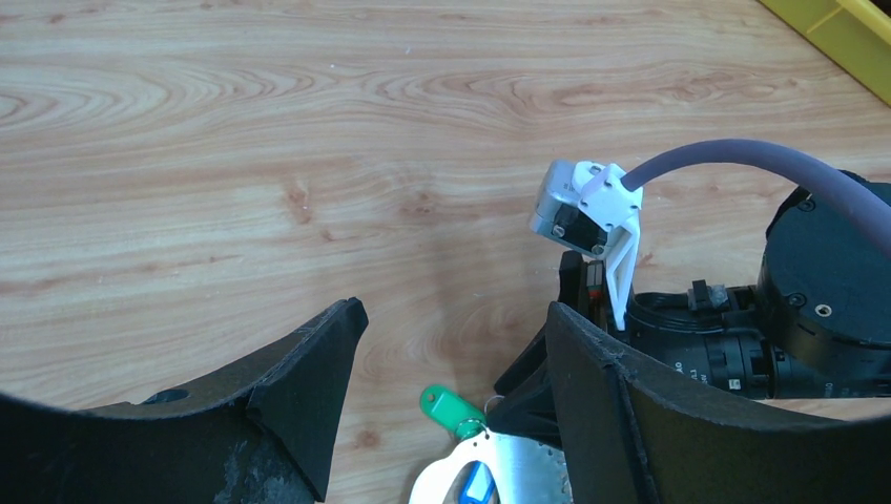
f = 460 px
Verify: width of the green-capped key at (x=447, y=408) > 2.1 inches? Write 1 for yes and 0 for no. 0
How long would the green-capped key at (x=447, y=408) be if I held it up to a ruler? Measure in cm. A ruler laid along the green-capped key at (x=447, y=408) would read about 4.7 centimetres.
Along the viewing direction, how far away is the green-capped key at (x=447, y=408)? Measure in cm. From where the picture was taken, the green-capped key at (x=447, y=408) is about 31.1 centimetres away.
